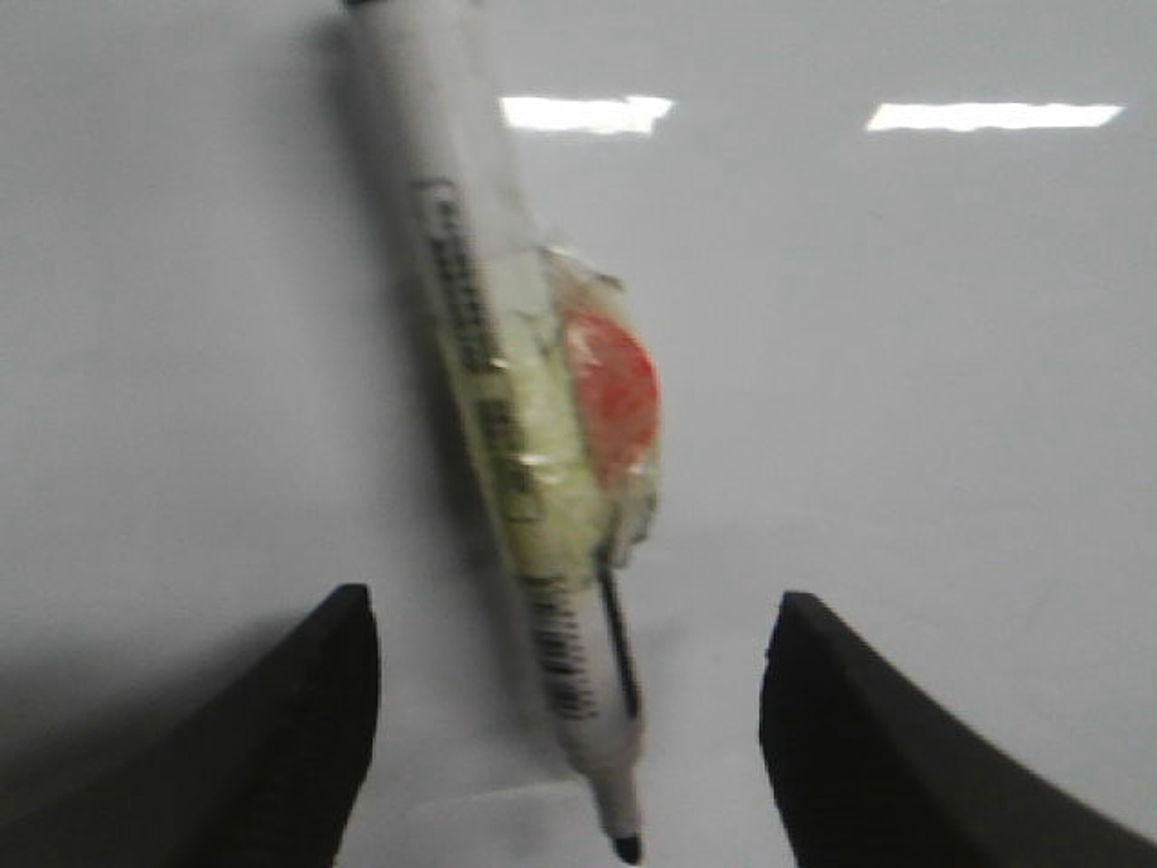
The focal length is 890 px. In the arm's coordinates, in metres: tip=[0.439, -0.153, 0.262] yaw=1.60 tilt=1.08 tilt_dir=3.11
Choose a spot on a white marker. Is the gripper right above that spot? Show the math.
White marker: pixel (483, 266)
Going straight down, the gripper lands at: (564, 687)
Gap right in the picture ≈ -0.017 m
Gap up in the picture ≈ 0.032 m
Picture right, in the arm's axes = (cos(yaw), sin(yaw)) = (cos(1.60), sin(1.60)) = (-0.029, 1.000)
Picture up, in the arm's axes = (-sin(yaw), cos(yaw)) = (-1.000, -0.029)
Move = gap right · picture right + gap up · picture up = -0.017 · (-0.029, 1.000) + 0.032 · (-1.000, -0.029) = (-0.032, -0.018) m
Target = tip + move = (0.439, -0.153) + (-0.032, -0.018) = (0.407, -0.171) m
Distance to move = √((-0.032)² + (-0.018)²) = 0.037 m
Lined up (within 0.02 m)? 0.037 ≥ 0.02, so no
